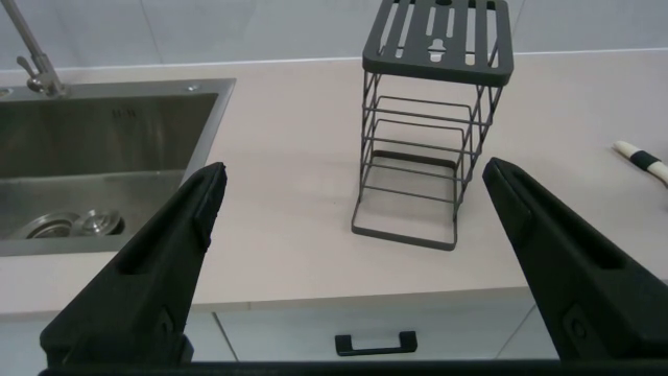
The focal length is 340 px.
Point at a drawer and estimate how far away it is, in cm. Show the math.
Pixel: (464, 328)
Opposite edges: (227, 334), (516, 328)
Apparent size = sqrt((516 - 227)**2 + (334 - 328)**2) = 289 px
Physical size ~ 35.0 cm
Distance = focal length * physical size / apparent size = 340 * 35.0 / 289 = 41.2 cm
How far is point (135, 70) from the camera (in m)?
0.702
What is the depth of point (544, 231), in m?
0.094
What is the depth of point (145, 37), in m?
0.684
